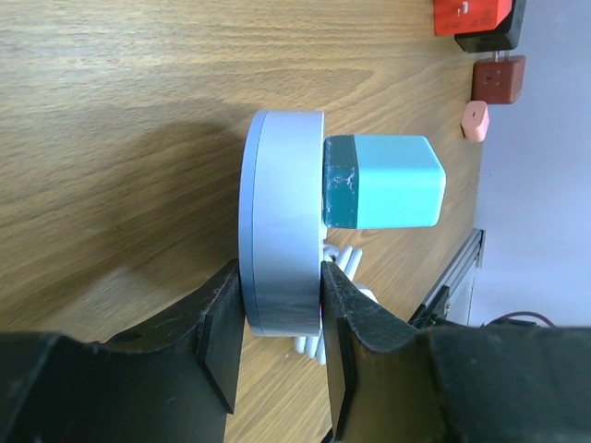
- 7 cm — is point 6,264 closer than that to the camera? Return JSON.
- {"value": false}
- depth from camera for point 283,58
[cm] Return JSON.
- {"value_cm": 20.5}
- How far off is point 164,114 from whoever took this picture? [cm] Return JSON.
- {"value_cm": 15.4}
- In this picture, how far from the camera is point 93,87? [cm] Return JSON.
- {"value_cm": 13.0}
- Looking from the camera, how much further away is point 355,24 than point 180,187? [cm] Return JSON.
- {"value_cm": 8.7}
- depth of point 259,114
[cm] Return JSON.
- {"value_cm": 14.0}
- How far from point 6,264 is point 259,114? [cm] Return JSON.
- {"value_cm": 10.2}
